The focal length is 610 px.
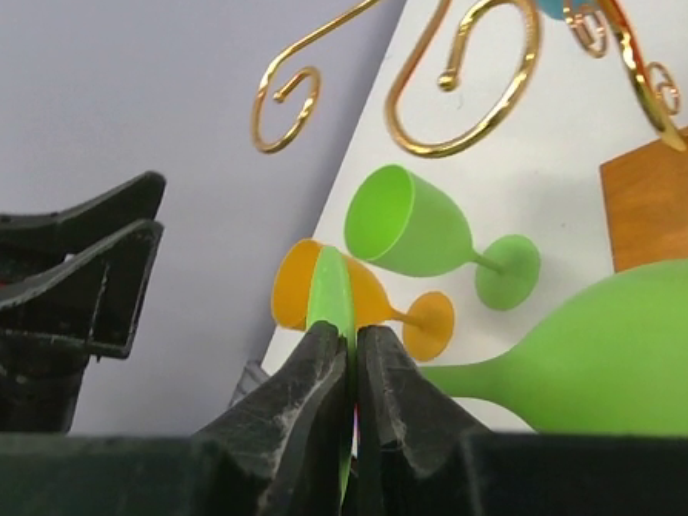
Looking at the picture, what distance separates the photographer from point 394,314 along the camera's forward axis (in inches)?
23.61

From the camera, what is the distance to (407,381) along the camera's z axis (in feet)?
0.327

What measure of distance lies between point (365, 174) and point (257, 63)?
0.679ft

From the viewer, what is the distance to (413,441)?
2.93 inches

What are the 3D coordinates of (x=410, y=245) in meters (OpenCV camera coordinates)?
(0.051, -0.009, 0.462)

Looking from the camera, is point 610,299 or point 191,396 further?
point 191,396

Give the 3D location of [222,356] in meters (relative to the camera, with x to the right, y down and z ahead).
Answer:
(-0.178, 0.145, 0.896)

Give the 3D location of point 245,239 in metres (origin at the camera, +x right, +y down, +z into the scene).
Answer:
(-0.140, -0.026, 0.867)

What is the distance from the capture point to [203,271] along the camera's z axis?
33.36 inches

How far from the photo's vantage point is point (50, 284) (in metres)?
0.340

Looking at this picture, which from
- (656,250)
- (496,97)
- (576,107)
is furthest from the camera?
(496,97)

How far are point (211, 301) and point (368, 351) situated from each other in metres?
0.773

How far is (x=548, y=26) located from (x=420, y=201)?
30.9 centimetres

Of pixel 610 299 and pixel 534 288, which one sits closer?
pixel 610 299

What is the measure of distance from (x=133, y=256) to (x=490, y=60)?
0.495 m

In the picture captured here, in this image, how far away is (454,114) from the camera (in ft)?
2.316

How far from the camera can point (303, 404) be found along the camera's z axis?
3.52 inches

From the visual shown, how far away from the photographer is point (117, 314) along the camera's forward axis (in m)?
0.359

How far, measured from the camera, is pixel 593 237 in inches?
19.88

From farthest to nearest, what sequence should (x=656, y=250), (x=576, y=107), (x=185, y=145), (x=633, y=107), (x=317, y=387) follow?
(x=185, y=145) → (x=576, y=107) → (x=633, y=107) → (x=656, y=250) → (x=317, y=387)

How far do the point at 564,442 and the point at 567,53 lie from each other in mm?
638

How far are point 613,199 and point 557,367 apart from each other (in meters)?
0.362

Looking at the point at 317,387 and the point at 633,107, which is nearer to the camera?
the point at 317,387
